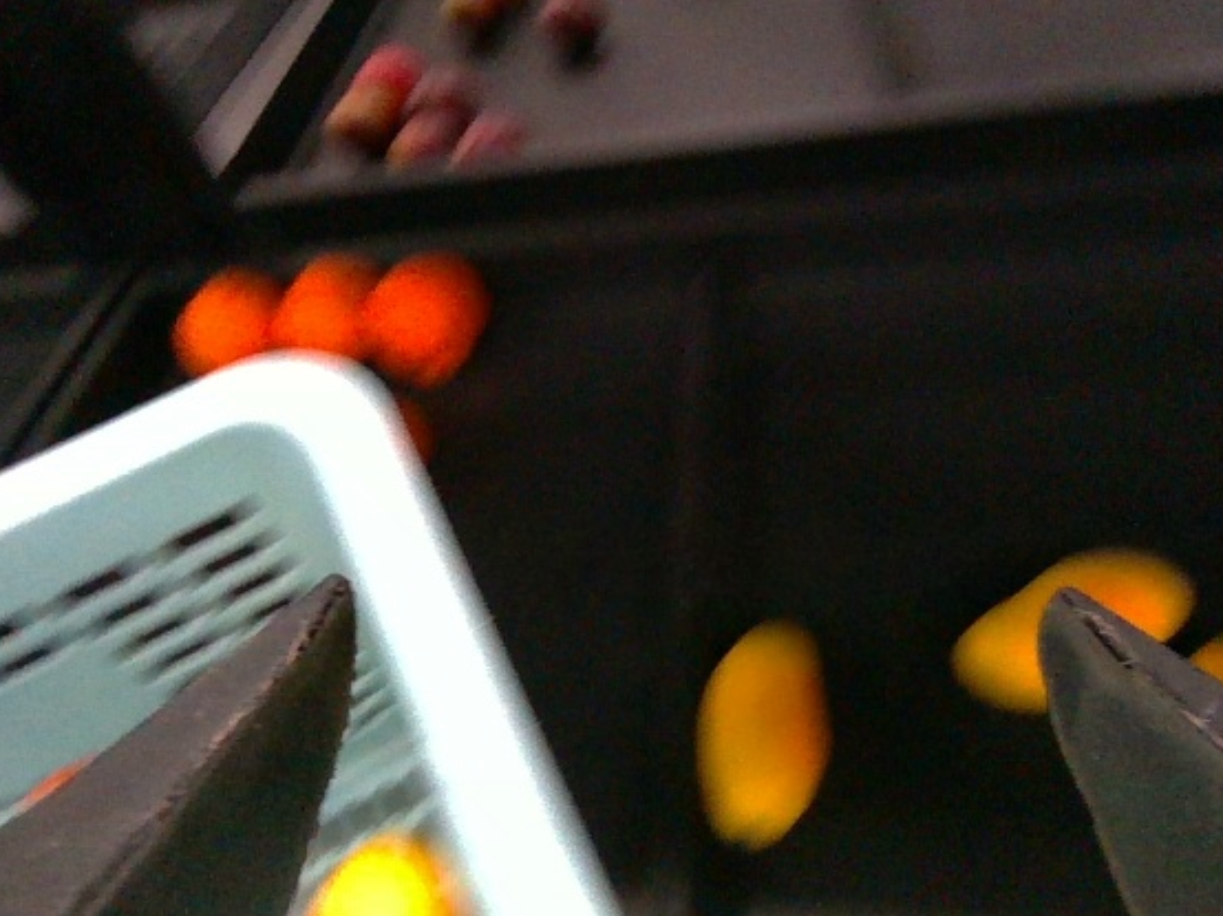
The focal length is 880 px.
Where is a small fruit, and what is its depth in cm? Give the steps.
Position in the image: (764, 725)
Edges: (755, 628), (771, 844)
Size in pixels = √((771 − 755)² + (844 − 628)²) = 217 px
Actual size ≈ 12.2 cm
Distance = focal length × actual size ÷ size in pixels = 880 × 12.2 ÷ 217 = 49.5 cm
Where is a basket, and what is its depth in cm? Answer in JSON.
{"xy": [87, 577], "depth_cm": 22.7}
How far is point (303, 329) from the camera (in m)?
0.777
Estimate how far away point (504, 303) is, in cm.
82.1
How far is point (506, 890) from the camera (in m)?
0.153
